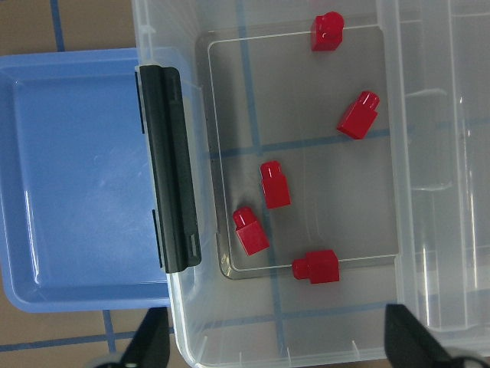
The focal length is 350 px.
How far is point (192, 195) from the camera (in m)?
0.312
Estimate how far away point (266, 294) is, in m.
0.488
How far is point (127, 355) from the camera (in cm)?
11.1
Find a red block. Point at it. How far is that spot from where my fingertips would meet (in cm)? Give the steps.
Where the fingertips would meet: at (274, 312), depth ≈ 16.0 cm
Red block: at (357, 119), depth ≈ 42.8 cm
Forward = object depth - fingertip depth = 42.8 - 16.0 = 26.8 cm
Right of the fingertips ≈ 12.1 cm
Down from the fingertips ≈ -13.7 cm
Straight-line distance = √(forward² + right² + down²) = √(26.8² + 12.1² + (-13.7)²) = 32.4 cm
